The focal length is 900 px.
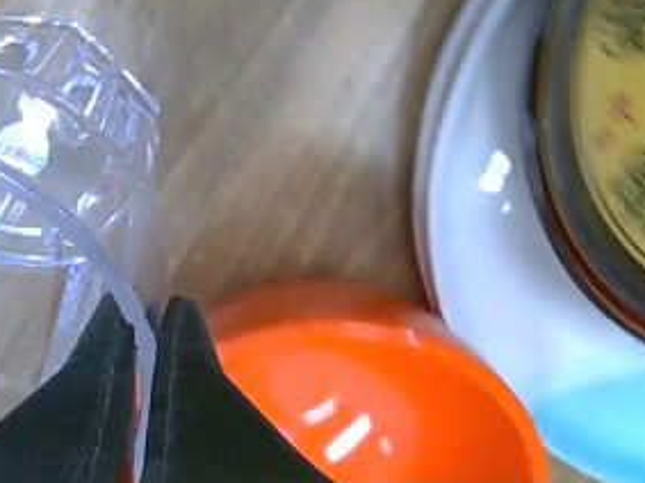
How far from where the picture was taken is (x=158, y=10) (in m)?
0.221

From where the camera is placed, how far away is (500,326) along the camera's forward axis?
0.831 feet

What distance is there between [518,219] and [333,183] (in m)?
0.049

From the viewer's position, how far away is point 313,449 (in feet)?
0.827

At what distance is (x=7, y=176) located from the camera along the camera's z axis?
22.2 centimetres

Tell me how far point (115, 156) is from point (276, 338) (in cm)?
7.2

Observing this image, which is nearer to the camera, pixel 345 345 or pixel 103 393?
pixel 103 393

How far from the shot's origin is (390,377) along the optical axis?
23.9 cm

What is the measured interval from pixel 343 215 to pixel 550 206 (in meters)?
0.062

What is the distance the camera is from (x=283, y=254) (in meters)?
0.257

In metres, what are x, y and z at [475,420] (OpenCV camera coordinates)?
(0.038, 0.045, 0.236)

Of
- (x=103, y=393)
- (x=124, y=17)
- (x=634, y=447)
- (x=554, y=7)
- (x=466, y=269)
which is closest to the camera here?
(x=103, y=393)

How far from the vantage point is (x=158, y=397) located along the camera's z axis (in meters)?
0.097

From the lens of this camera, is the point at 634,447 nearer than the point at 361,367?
No

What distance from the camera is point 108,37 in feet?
0.730

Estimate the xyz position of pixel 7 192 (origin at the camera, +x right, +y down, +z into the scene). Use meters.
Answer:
(-0.085, -0.013, 0.233)

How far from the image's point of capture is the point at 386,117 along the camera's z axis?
0.791 feet

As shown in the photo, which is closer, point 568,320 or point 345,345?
point 345,345

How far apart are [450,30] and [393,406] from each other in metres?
0.100

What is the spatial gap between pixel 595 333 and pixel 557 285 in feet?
0.068

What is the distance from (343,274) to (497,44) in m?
0.083

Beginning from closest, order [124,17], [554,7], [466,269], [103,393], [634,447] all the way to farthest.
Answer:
[103,393]
[554,7]
[124,17]
[466,269]
[634,447]

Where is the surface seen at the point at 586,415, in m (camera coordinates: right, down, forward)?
(0.075, 0.050, 0.271)
